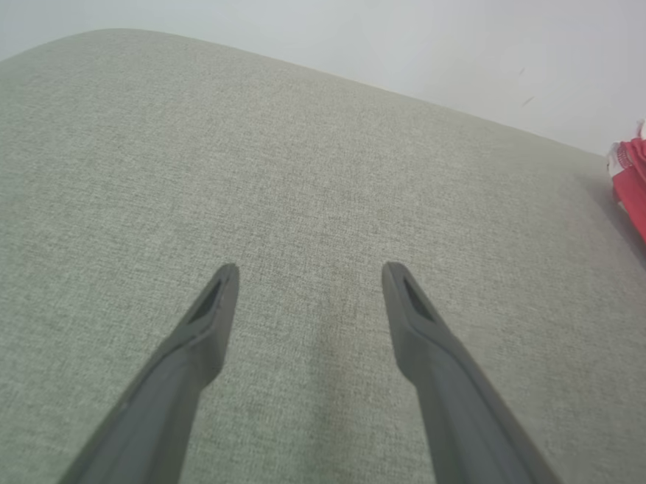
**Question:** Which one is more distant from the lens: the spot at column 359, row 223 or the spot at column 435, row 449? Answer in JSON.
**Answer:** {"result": "spot at column 359, row 223"}

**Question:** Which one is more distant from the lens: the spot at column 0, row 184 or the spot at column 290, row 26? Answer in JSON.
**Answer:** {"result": "spot at column 290, row 26"}

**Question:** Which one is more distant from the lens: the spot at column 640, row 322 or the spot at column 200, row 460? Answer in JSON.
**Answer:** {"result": "spot at column 640, row 322"}

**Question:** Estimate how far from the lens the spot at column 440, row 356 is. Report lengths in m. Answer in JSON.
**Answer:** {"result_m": 0.073}

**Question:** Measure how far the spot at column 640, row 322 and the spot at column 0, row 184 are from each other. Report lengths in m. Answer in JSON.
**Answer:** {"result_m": 0.349}

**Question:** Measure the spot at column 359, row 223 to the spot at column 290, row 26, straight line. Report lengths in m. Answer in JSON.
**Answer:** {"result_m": 0.457}

